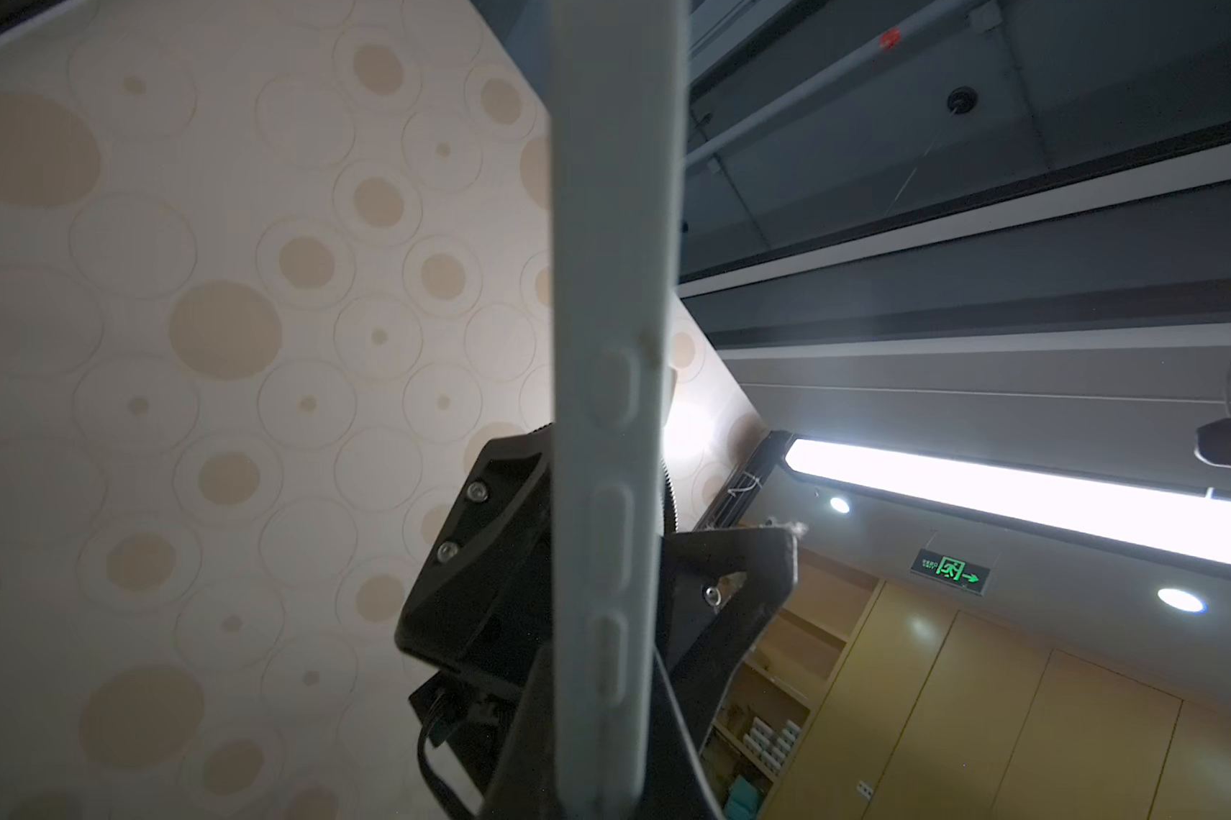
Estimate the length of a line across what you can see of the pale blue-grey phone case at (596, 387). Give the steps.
True span ~ 1.2 cm
Edge pixels: (554, 387), (670, 388)
Span in the image = sqrt((670 - 554)**2 + (388 - 387)**2) = 116 px
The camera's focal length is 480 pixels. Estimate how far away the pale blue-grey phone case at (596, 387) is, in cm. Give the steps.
Depth = focal length * true span / span in the image = 480 * 1.2 / 116 = 5.0 cm
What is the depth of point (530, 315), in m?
0.709
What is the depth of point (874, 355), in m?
2.147
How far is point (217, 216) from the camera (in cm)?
54.3
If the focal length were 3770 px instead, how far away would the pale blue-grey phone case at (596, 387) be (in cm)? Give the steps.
Depth = focal length * true span / span in the image = 3770 * 1.2 / 116 = 39.0 cm
